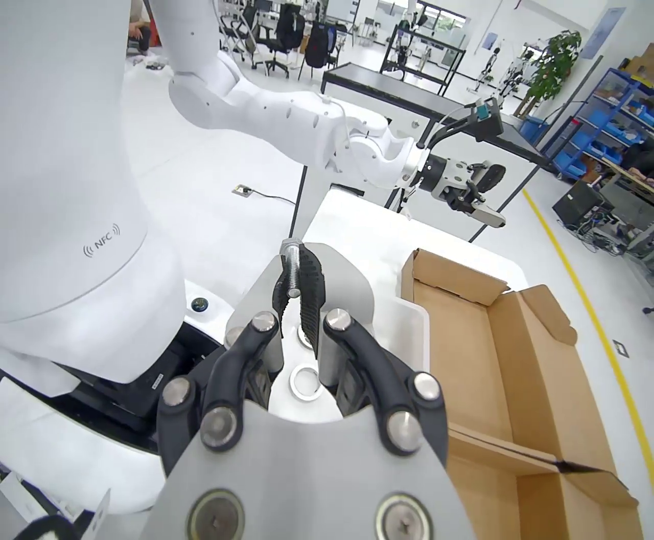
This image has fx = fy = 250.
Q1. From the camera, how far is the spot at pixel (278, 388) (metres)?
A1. 0.331 metres

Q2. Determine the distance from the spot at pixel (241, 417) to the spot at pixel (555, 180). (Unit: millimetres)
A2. 5687 millimetres

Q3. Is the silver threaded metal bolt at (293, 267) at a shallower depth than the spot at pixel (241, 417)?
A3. No

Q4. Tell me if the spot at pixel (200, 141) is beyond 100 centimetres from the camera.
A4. Yes

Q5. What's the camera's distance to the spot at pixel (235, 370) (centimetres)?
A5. 7.1 centimetres

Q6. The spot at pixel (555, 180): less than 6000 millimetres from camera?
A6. Yes

